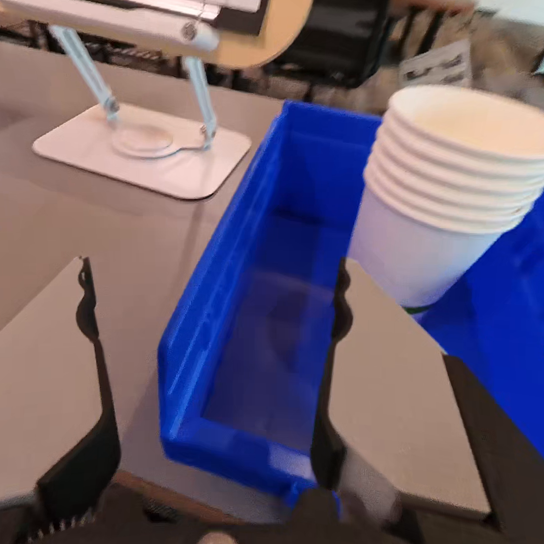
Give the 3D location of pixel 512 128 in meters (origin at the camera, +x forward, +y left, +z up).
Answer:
(0.226, -0.121, 0.073)

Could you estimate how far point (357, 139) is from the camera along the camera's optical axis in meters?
0.357

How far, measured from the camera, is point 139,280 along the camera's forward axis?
0.301 meters

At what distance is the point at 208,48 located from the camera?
30.3 centimetres

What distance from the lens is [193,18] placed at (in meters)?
0.298

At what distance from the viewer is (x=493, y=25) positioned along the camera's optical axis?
17.842ft

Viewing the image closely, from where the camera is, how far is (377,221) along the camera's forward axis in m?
0.248

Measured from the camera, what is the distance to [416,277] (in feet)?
0.832

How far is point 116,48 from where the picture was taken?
274.8 cm

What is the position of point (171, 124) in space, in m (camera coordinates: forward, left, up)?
(0.501, 0.138, 0.192)

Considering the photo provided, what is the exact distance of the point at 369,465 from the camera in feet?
0.217
